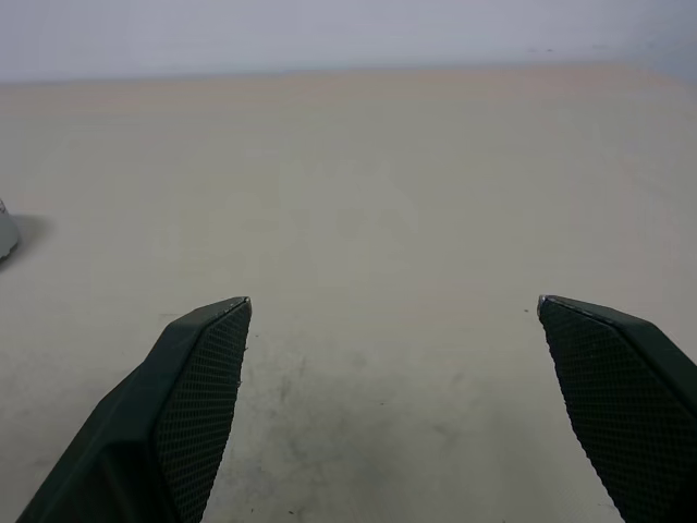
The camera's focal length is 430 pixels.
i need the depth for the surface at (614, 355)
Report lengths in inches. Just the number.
3.0
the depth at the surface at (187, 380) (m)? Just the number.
0.068
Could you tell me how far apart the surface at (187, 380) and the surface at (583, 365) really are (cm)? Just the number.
7.5
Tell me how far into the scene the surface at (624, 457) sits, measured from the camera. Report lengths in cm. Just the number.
7.2
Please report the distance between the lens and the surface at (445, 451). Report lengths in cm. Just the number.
14.6
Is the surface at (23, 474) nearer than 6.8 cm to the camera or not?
Nope.
